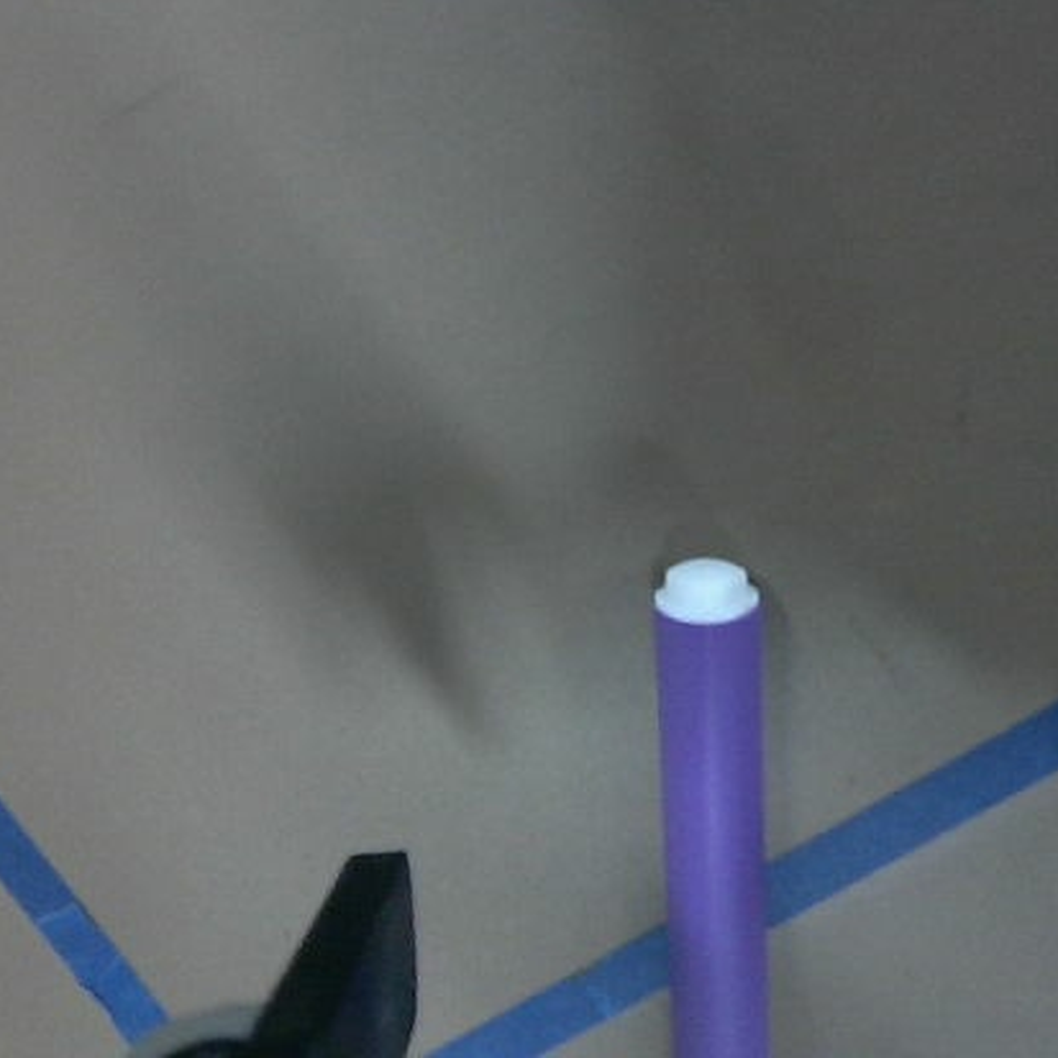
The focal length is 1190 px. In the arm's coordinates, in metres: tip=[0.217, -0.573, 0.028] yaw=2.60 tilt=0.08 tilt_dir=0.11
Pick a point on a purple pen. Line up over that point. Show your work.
Purple pen: pixel (710, 672)
Spot straight below the gripper: (767, 811)
Offset right in the picture ≈ -0.008 m
Offset up in the picture ≈ 0.022 m
Picture right, in the arm's axes = (cos(yaw), sin(yaw)) = (cos(2.60), sin(2.60)) = (-0.857, 0.516)
Picture up, in the arm's axes = (-sin(yaw), cos(yaw)) = (-0.516, -0.857)
Move = offset right * picture right + offset up * picture up = -0.008 * (-0.857, 0.516) + 0.022 * (-0.516, -0.857) = (-0.004, -0.023) m
Goal = tip + move = (0.217, -0.573) + (-0.004, -0.023) = (0.213, -0.596) m
Length of the move = sqrt((-0.004)^2 + (-0.023)^2) = 0.023 m
Lined up before moving (within 0.02 m)? 0.023 >= 0.02, so no
